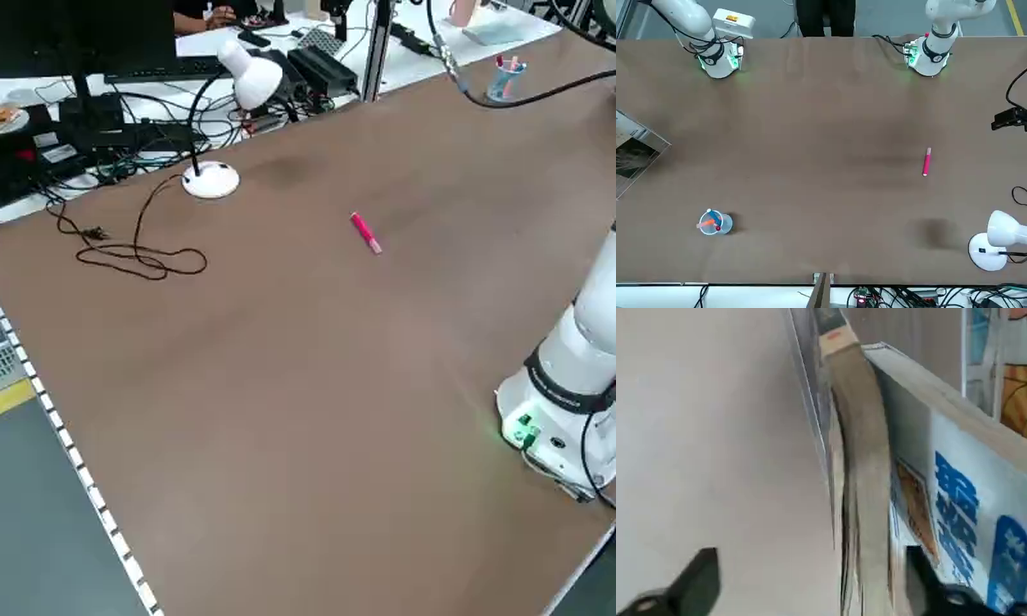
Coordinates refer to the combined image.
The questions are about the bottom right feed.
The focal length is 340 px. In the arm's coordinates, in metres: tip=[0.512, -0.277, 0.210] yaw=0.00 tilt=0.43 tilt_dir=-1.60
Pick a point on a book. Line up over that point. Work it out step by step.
Book: pixel (859, 509)
Spot straight below the gripper: (827, 379)
Offset right in the image ≈ 0.020 m
Offset up in the image ≈ 0.018 m (measured in the arm's xy plane; from this camera angle, the point appears below the landing spot)
Image right, in the arm's axes = (cos(yaw), sin(yaw)) = (cos(0.00), sin(0.00)) = (1.000, 0.000)
Image up, in the arm's axes = (-sin(yaw), cos(yaw)) = (0.000, 1.000)
Move = offset right × image right + offset up × image up = 0.020 × (1.000, 0.000) + 0.018 × (0.000, 1.000) = (0.020, 0.018) m
Target = tip + move = (0.512, -0.277) + (0.020, 0.018) = (0.532, -0.259) m
Distance to move = √(0.020² + 0.018²) = 0.027 m
Lined up before the move (within 0.02 m)? 0.027 ≥ 0.02, so no
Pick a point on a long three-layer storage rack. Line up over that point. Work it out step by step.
Long three-layer storage rack: pixel (806, 334)
Spot straight below the gripper: (827, 379)
Offset right in the image ≈ -0.019 m
Offset up in the image ≈ 0.044 m
Image right, in the arm's axes = (cos(yaw), sin(yaw)) = (cos(0.00), sin(0.00)) = (1.000, 0.000)
Image up, in the arm's axes = (-sin(yaw), cos(yaw)) = (0.000, 1.000)
Move = offset right × image right + offset up × image up = -0.019 × (1.000, 0.000) + 0.044 × (0.000, 1.000) = (-0.019, 0.044) m
Target = tip + move = (0.512, -0.277) + (-0.019, 0.044) = (0.493, -0.233) m
Distance to move = √((-0.019)² + 0.044²) = 0.048 m
Lined up before the move (within 0.02 m)? 0.048 ≥ 0.02, so no
